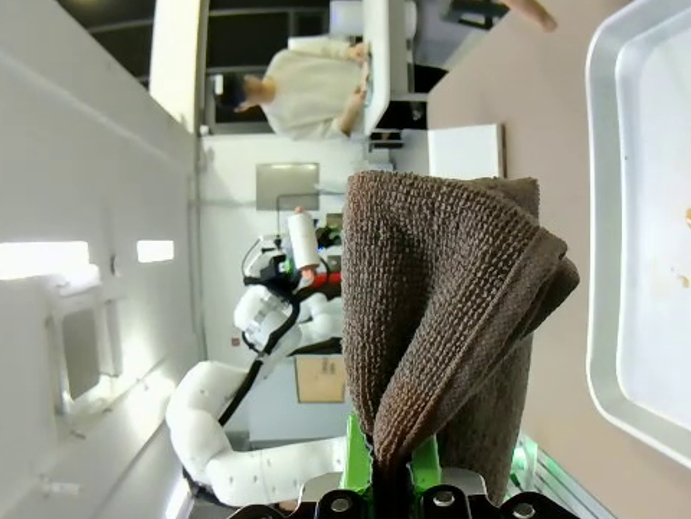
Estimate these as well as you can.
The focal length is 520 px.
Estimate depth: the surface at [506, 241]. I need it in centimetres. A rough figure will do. 12
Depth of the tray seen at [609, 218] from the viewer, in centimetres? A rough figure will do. 43
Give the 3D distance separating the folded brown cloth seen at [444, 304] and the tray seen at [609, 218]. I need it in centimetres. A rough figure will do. 38
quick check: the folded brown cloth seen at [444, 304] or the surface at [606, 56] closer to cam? folded brown cloth seen at [444, 304]
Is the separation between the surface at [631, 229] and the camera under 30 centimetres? No
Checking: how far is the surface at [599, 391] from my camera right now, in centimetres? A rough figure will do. 43
